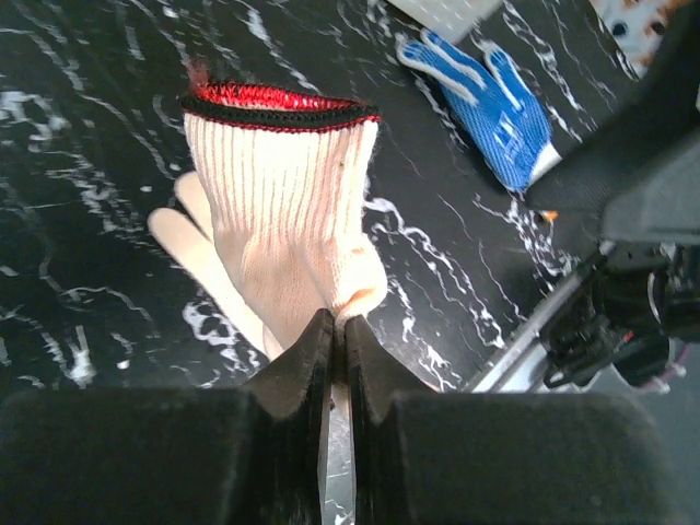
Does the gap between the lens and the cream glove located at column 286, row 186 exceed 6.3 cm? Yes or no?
yes
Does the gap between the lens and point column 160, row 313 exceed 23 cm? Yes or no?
yes
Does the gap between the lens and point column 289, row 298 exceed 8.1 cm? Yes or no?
yes
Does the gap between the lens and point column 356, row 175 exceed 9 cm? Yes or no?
yes
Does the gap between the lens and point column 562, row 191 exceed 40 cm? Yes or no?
no
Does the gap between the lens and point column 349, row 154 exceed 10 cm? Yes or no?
yes
